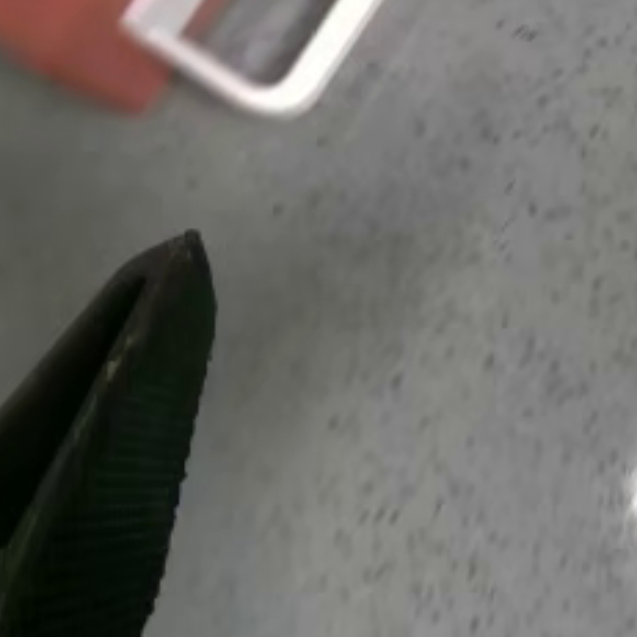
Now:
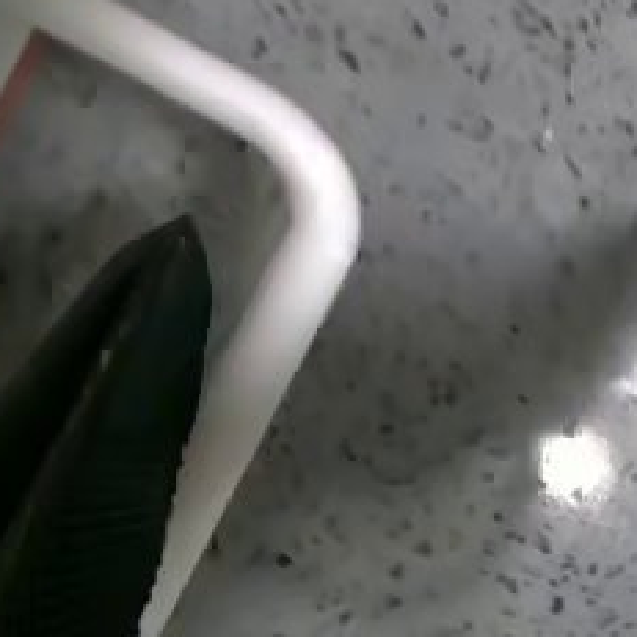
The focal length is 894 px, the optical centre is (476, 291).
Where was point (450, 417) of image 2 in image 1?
out of view
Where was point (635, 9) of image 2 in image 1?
out of view
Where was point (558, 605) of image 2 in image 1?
out of view
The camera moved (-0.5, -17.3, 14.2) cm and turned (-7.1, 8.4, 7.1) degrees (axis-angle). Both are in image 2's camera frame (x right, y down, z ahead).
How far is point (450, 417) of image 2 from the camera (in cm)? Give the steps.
In image 1: out of view, so can't triangulate
Depth by eye ≈ 15.7 cm
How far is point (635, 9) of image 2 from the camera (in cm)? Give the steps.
In image 1: out of view, so can't triangulate
Depth by eye ≈ 15.3 cm
